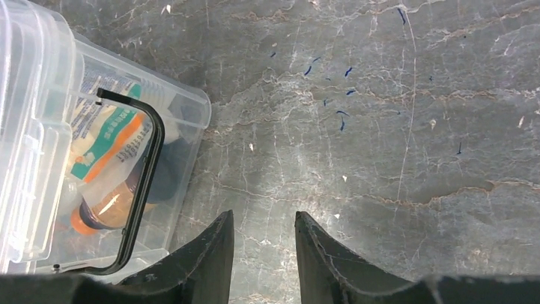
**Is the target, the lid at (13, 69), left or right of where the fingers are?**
left

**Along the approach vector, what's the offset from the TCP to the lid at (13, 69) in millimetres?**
46

